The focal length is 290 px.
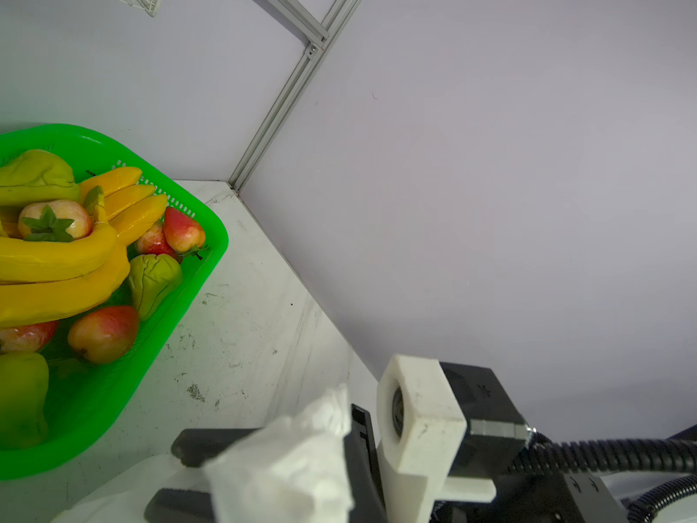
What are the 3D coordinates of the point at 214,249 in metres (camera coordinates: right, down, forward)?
(-0.209, -0.018, 0.447)

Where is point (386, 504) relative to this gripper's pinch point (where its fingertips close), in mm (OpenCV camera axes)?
(21, 44, 29)

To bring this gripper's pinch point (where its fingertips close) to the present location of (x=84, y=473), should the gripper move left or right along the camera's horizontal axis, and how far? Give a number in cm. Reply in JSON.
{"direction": "left", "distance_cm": 25.0}

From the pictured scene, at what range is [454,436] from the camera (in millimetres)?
101

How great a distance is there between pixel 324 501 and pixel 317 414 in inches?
0.99

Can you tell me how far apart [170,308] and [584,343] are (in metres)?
0.698

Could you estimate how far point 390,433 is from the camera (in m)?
0.114

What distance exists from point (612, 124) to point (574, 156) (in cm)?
6.1

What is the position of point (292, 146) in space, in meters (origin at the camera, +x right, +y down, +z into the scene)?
(-0.142, -0.269, 0.724)

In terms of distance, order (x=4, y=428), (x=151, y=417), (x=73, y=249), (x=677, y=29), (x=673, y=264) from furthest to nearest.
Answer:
(x=673, y=264)
(x=677, y=29)
(x=151, y=417)
(x=73, y=249)
(x=4, y=428)

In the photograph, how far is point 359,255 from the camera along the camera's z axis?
71.6 cm

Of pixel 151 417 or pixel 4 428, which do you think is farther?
pixel 151 417

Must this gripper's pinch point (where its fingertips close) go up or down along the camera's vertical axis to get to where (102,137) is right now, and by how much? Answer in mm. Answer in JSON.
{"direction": "up", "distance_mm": 218}

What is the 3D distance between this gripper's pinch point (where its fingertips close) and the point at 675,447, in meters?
0.130

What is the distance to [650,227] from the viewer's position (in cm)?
50.5

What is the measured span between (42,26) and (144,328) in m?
0.352

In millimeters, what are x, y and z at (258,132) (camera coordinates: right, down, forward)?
(-229, -304, 726)

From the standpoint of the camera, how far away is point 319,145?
27.46 inches

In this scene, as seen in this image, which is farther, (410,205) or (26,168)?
(410,205)

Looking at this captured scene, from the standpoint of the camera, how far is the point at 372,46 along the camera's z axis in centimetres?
60.7

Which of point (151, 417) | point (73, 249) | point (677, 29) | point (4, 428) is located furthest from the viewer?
point (677, 29)

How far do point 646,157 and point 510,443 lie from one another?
603mm

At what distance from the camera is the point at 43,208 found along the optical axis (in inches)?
11.56

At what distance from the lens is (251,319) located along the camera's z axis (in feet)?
1.743

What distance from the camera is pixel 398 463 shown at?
0.108 meters

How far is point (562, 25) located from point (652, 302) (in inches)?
17.85

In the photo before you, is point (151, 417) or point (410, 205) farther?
point (410, 205)
